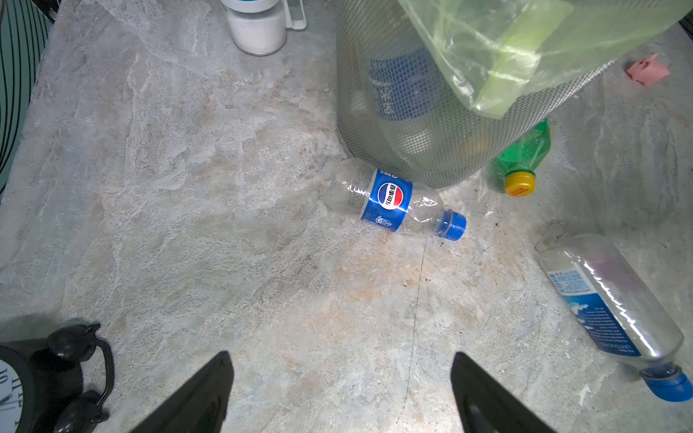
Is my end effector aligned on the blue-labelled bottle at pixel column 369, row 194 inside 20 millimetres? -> nope
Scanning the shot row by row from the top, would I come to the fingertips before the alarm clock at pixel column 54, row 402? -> Yep.
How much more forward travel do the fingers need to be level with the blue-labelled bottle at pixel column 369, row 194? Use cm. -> It's 17.6 centimetres.
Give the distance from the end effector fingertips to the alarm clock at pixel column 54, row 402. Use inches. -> 11.0 inches in a straight line.
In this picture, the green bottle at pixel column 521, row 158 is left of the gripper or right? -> Right, judging by the image.
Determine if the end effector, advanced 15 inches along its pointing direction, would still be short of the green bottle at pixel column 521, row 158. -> nope
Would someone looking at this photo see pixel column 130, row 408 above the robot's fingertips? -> Nope.
